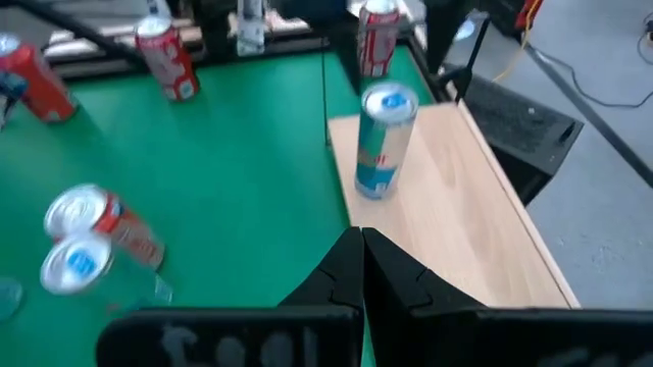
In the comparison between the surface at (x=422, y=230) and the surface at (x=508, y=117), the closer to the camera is the surface at (x=422, y=230).
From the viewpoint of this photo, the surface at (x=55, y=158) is 49.9 cm away.
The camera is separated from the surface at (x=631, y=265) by 123.5 cm.
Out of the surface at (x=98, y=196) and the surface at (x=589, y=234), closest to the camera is the surface at (x=98, y=196).
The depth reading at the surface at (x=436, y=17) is 28.0 cm.
